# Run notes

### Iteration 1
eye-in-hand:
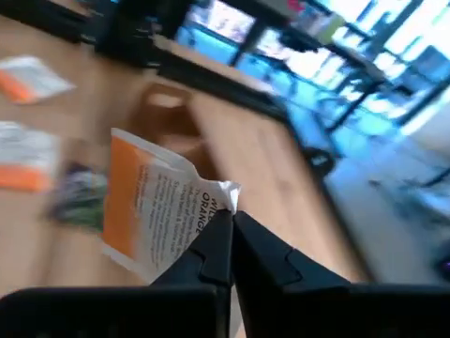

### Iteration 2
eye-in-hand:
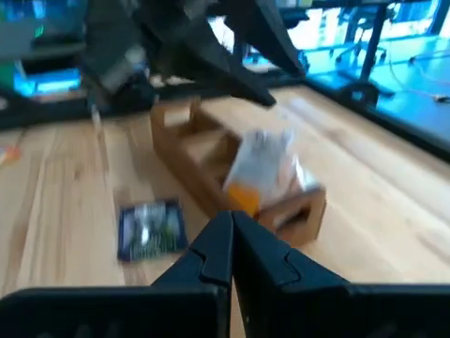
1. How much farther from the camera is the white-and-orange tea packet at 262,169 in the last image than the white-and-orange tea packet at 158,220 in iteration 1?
0.15 meters
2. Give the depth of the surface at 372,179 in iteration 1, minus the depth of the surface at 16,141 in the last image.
2.64 meters
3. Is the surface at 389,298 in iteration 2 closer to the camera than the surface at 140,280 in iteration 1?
yes
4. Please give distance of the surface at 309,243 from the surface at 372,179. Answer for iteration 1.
2.96 meters
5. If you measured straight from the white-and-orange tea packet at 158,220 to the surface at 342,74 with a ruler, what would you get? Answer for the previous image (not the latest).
3.89 meters
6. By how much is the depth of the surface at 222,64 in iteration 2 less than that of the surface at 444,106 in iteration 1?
3.82 meters
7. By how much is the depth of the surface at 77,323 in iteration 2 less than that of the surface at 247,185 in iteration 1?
0.42 meters
